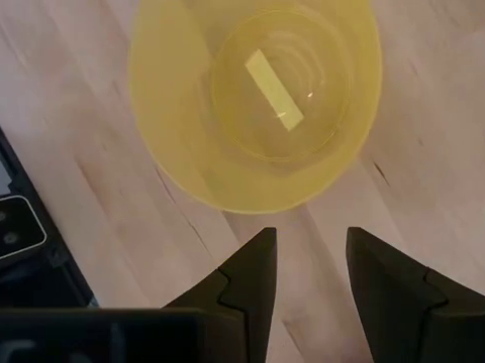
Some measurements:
Aligning the claw with the yellow bowl @ (255, 71) in the gripper's frame takes 1 in left and 2 in up.
The axial distance from the jaws to the yellow bowl @ (255, 71) is 4 in.
